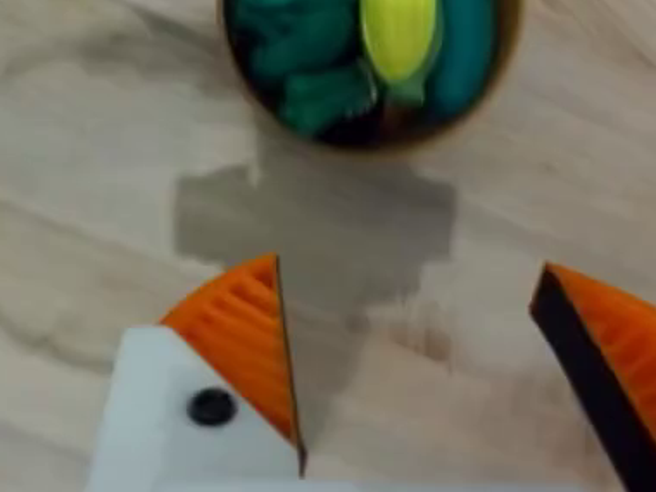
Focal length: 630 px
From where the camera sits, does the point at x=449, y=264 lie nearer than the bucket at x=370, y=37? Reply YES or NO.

NO

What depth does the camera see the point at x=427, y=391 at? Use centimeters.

around 43.7cm

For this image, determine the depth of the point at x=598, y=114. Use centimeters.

around 42.2cm

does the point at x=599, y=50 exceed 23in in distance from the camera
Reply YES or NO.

NO

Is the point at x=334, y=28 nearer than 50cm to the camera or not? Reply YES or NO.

YES

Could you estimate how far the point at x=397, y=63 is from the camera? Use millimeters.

around 277mm

